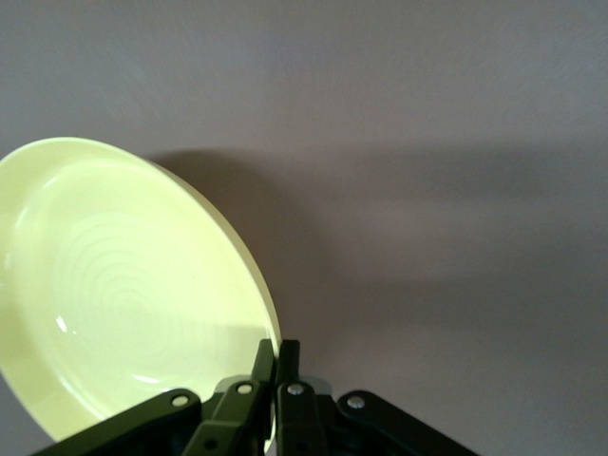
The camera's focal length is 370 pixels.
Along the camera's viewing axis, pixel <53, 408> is 206 millimeters out.
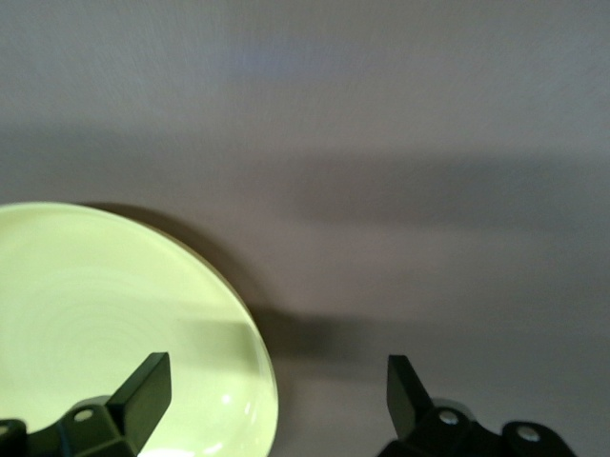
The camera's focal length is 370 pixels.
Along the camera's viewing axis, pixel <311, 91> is 148 millimeters out.
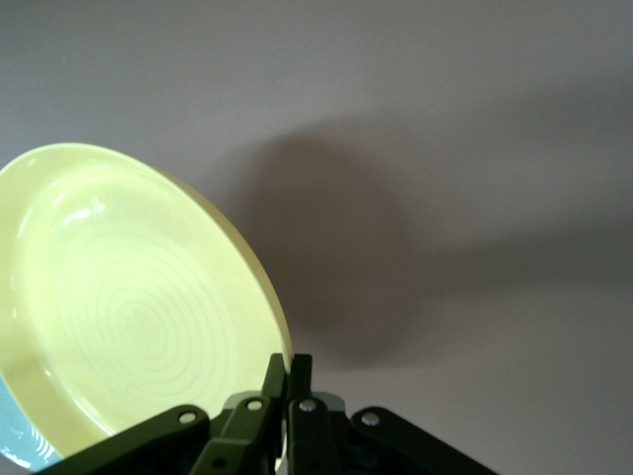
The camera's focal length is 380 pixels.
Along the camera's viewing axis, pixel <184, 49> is 265 millimeters out.
